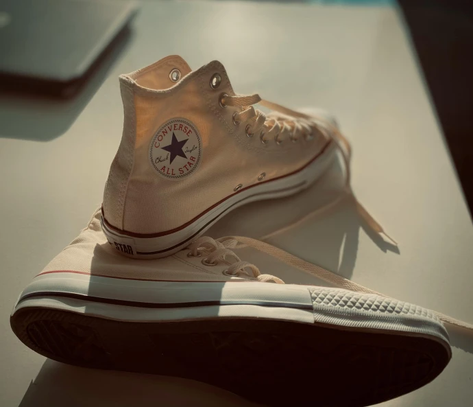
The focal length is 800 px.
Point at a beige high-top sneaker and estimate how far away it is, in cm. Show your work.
Pixel: (227, 324)
Opposite edges: (21, 293), (446, 358)
Size in the image = √((446 - 21)² + (358 - 293)²) = 430 px
Physical size ≈ 28.0 cm
Distance = focal length × physical size / size in the image = 800 × 28.0 / 430 = 52.1 cm
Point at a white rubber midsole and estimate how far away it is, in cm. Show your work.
Pixel: (207, 302)
Opposite edges: (25, 288), (443, 329)
Size in the image = √((443 - 25)² + (329 - 288)²) = 420 px
Physical size ≈ 27.6 cm
Distance = focal length × physical size / size in the image = 800 × 27.6 / 420 = 52.6 cm
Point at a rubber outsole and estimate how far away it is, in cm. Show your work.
Pixel: (243, 355)
Opposite edges: (17, 335), (439, 373)
Size in the image = √((439 - 17)² + (373 - 335)²) = 424 px
Physical size ≈ 27.4 cm
Distance = focal length × physical size / size in the image = 800 × 27.4 / 424 = 51.7 cm
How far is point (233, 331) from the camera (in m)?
0.509
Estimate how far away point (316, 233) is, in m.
0.698
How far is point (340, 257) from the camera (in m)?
0.668
